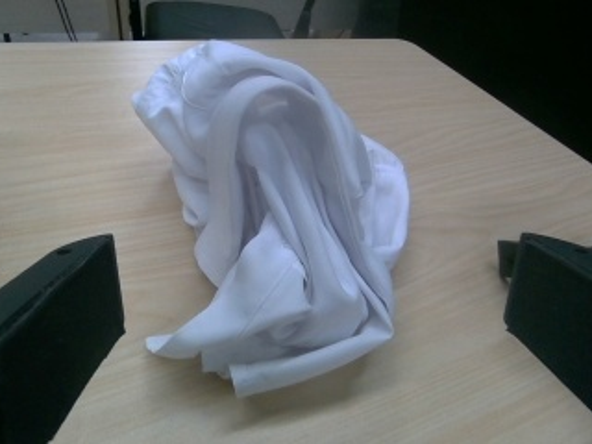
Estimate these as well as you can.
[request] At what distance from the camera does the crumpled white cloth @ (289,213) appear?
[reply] Estimated at 17.8 cm.
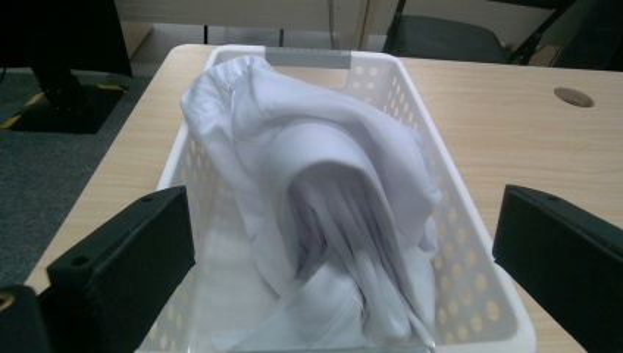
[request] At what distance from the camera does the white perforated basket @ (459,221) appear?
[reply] Estimated at 18.3 cm.
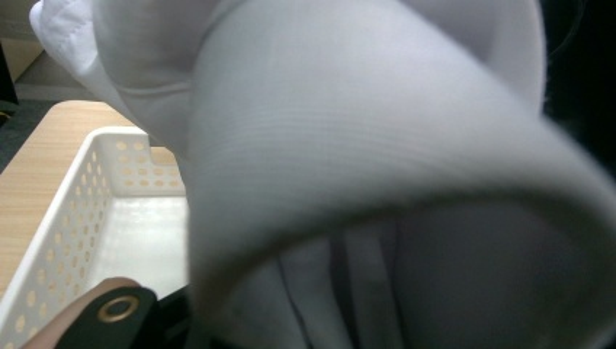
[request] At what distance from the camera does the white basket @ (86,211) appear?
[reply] Estimated at 24.9 cm.
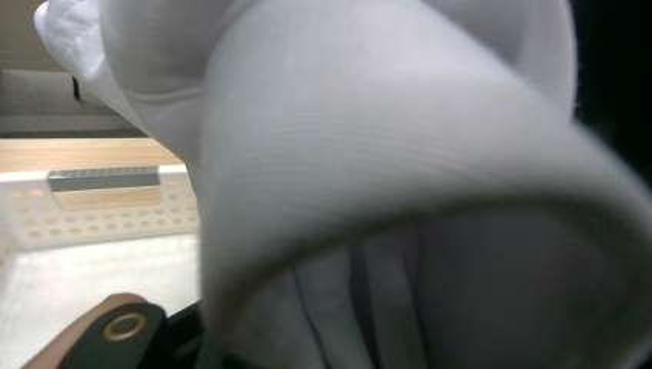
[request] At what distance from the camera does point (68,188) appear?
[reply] Estimated at 27.0 cm.
